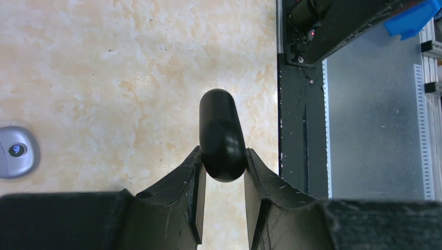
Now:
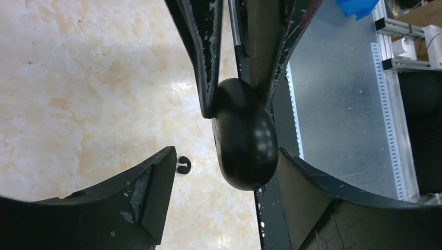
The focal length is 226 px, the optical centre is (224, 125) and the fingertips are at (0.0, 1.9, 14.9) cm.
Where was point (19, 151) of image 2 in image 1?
[93, 120]
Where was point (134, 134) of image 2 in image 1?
[181, 120]
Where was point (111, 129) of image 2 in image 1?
[163, 113]
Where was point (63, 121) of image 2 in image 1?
[128, 100]
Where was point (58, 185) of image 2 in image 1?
[117, 153]
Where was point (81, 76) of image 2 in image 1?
[146, 65]
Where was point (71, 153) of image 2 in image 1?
[130, 128]
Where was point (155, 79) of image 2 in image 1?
[205, 76]
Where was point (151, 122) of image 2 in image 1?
[196, 112]
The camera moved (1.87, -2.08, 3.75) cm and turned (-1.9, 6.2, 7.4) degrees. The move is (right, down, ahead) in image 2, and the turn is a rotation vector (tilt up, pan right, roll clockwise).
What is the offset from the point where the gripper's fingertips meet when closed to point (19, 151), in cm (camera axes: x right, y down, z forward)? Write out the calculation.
In image 1: (93, 120)
Lens distortion: small
Without the rotation = (93, 120) rotated by (1.9, -6.2, -7.4) degrees = (58, 132)
Shift in x = 58 - 19 = 39 px
Pixels from centre = 58 - 224 = -166 px
Depth = (focal length * move right - pixels from centre * move ahead) / shift = (226 * 1.87 - (-166) * 3.75) / 39 = (422.62 - (-622.5)) / 39 = 1045.12 / 39 = 26.8 cm
Right of the camera ~ -24.8 cm
Down from the camera ~ 3.2 cm
Offset = (right, down, depth) - fingertips = (-24.8, 3.2, 26.8) - (0.0, 1.9, 14.9) = (-24.8, 1.3, 11.9) cm
Between the fingers? no
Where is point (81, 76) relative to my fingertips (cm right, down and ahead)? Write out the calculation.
In image 1: (146, 65)
Lens distortion: small
Without the rotation = (146, 65) rotated by (1.9, -6.2, -7.4) degrees = (109, 67)
Shift in x = 109 - 81 = 28 px
Pixels from centre = 109 - 224 = -115 px
Depth = (focal length * move right - pixels from centre * move ahead) / shift = (226 * 1.87 - (-115) * 3.75) / 28 = (422.62 - (-431.25)) / 28 = 853.87 / 28 = 30.5 cm
Right of the camera ~ -19.6 cm
Down from the camera ~ -6.7 cm
Offset = (right, down, depth) - fingertips = (-19.6, -6.7, 30.5) - (0.0, 1.9, 14.9) = (-19.6, -8.6, 15.6) cm
Between the fingers? no
